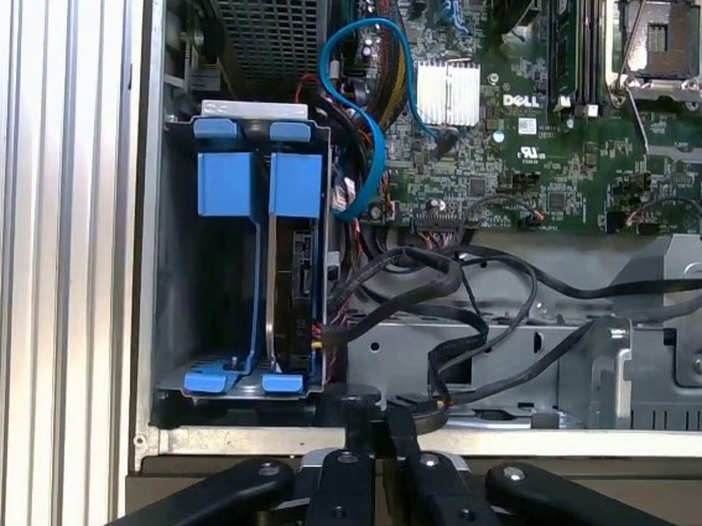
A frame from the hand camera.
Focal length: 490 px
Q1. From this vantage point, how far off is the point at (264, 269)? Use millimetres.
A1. It's 235 millimetres away.

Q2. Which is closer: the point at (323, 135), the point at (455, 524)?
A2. I'd say the point at (455, 524).

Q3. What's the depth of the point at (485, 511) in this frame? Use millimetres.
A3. It's roughly 91 millimetres from the lens.

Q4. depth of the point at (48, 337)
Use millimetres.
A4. Roughly 342 millimetres from the viewpoint.

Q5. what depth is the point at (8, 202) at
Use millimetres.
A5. Approximately 343 millimetres.

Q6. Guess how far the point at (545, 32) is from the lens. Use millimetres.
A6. Approximately 352 millimetres.

